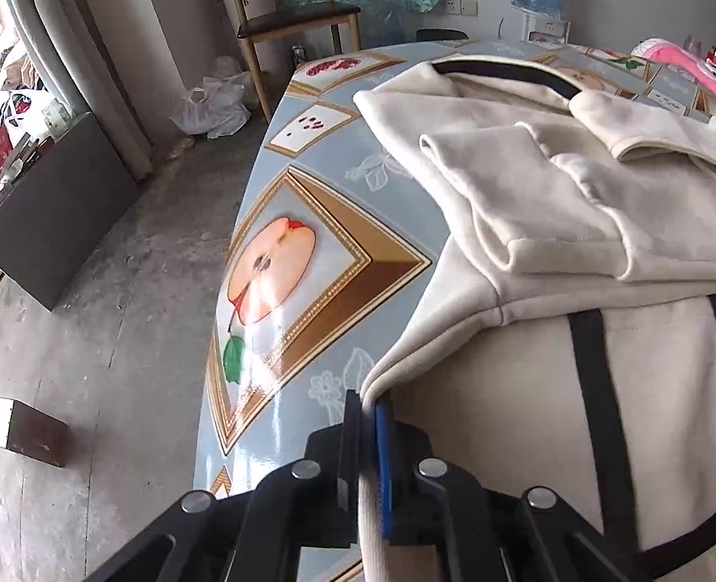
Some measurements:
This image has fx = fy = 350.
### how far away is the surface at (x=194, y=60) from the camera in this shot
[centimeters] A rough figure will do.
The surface at (x=194, y=60) sits about 111 cm away.

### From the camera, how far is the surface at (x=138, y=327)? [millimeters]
That's 750 mm.

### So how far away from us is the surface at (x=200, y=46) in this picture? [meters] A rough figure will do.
Close to 1.12 m.

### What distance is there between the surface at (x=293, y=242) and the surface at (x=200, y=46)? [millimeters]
Just about 1531 mm.

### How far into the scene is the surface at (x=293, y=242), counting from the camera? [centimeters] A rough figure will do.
Estimated at 18 cm.

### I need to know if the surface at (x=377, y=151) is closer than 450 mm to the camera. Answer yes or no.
yes

